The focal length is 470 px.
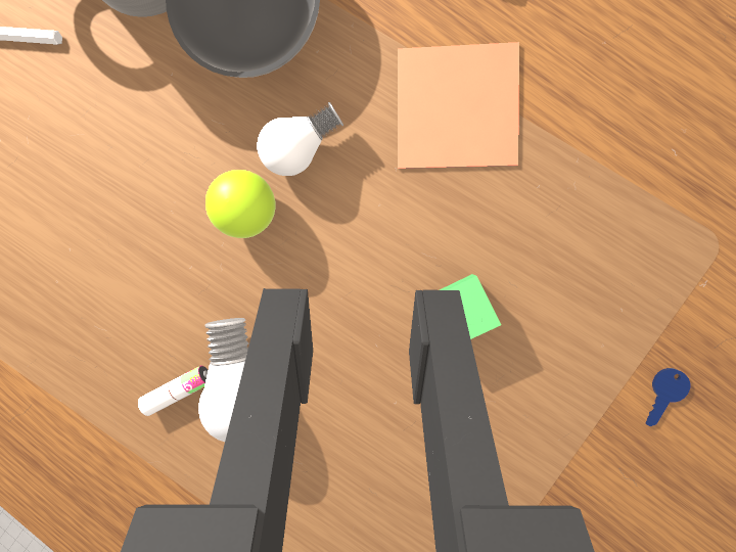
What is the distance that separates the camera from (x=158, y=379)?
32.9 cm

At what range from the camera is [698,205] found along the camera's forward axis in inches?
11.24

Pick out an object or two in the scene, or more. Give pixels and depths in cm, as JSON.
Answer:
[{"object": "battery", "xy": [173, 391], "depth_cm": 31.3}, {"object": "key", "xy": [667, 392], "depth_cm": 29.0}, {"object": "bulb", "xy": [294, 140], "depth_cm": 27.8}, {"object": "ball", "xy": [240, 203], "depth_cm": 27.4}, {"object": "bowl", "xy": [242, 33], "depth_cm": 30.7}, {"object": "tile", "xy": [458, 105], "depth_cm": 29.5}]

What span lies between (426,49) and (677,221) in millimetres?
189

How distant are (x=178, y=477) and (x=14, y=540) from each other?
1.181m

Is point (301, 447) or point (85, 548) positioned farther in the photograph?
point (85, 548)

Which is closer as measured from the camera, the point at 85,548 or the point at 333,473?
the point at 333,473

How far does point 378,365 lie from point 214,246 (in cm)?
13.9

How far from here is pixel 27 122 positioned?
0.331 m

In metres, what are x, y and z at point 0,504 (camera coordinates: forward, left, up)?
(0.348, 0.275, -0.171)

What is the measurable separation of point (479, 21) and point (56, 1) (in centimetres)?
29.0

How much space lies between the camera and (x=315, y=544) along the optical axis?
0.323m

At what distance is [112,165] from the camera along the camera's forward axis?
0.325 m

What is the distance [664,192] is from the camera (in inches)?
11.31

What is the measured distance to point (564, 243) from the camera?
0.295 meters

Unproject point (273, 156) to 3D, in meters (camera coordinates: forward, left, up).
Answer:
(0.279, 0.057, 0.071)

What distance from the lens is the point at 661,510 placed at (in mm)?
297
